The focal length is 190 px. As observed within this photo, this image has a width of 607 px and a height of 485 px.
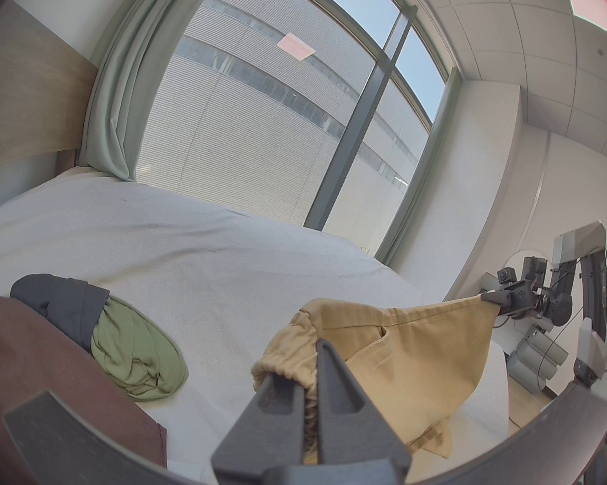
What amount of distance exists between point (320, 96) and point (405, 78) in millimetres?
1049

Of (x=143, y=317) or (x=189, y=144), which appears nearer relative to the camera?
(x=143, y=317)

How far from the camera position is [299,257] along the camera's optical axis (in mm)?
770

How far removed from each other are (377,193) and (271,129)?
1.177 m

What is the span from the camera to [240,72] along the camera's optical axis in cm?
84.5

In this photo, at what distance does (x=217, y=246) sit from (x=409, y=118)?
7.133ft

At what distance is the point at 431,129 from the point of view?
1721mm

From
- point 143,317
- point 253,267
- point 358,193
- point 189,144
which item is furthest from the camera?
point 358,193

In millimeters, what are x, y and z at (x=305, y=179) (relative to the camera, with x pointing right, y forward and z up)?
(16, 1445, 487)

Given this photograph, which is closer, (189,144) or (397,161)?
(189,144)

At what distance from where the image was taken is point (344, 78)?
118.9 centimetres

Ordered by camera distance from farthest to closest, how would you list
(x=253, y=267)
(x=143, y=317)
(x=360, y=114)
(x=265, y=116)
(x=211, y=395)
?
(x=360, y=114), (x=265, y=116), (x=253, y=267), (x=143, y=317), (x=211, y=395)

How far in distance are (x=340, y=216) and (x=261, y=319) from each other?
4.643 feet

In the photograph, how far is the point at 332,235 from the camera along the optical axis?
62.02 inches

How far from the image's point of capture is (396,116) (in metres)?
1.523

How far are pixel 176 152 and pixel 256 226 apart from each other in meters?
0.629

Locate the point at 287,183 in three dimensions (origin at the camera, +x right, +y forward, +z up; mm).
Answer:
(-116, 1376, 435)

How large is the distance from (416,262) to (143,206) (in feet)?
7.378

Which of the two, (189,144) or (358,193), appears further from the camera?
(358,193)

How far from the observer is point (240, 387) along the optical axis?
21.5 cm

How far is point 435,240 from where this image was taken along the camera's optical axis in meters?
1.753

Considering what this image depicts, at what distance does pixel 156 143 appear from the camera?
79.1 centimetres

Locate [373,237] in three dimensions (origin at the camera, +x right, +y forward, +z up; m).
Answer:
(0.777, 2.044, 0.051)
